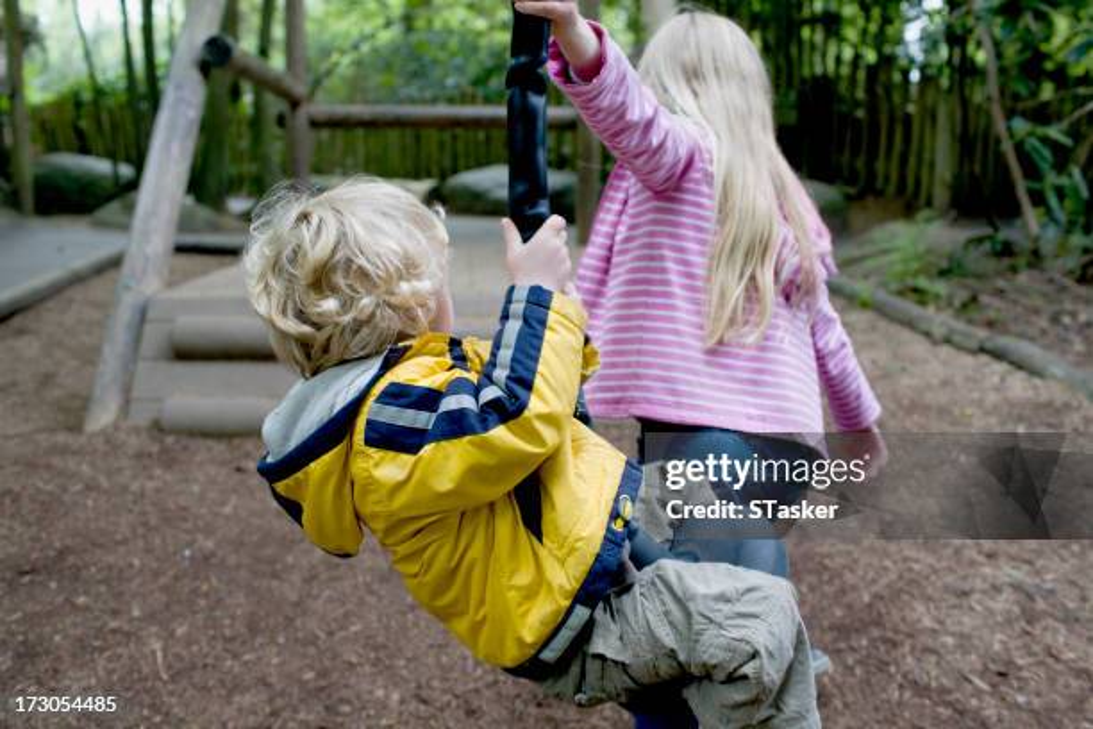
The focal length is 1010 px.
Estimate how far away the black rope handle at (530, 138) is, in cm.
132.1
